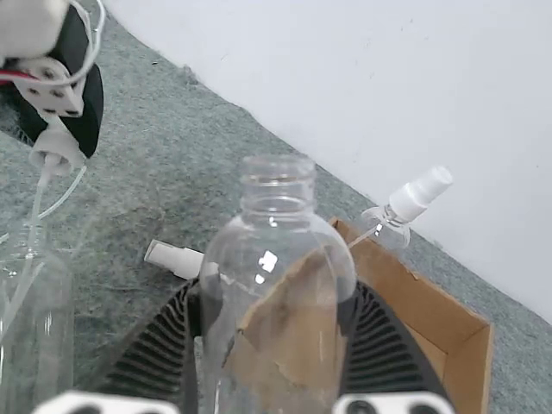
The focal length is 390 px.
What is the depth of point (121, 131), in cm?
39.9
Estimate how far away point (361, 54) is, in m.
0.423
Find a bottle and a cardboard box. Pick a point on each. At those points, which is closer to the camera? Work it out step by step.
Bottle: pixel (279, 276), depth ≈ 11.0 cm
Cardboard box: pixel (451, 334), depth ≈ 32.7 cm
Depths: 11.0 < 32.7
Closer: bottle
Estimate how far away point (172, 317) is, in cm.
10.9
